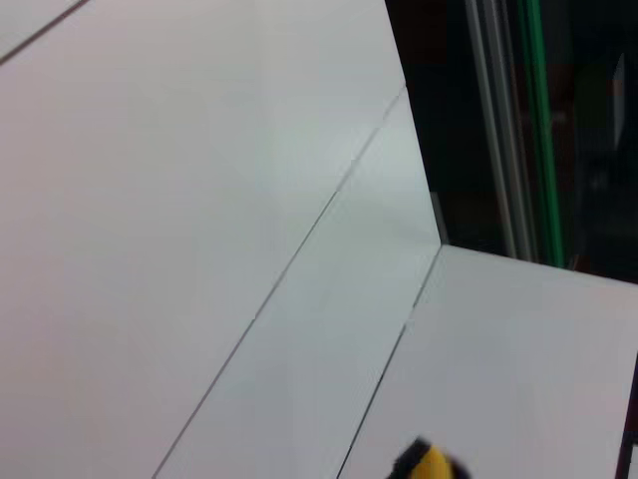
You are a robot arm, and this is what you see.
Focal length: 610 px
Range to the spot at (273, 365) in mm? about 798 mm
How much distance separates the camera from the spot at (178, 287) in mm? about 632 mm
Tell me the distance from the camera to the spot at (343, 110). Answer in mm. about 874 mm
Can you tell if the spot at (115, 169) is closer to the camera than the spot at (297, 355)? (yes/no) yes
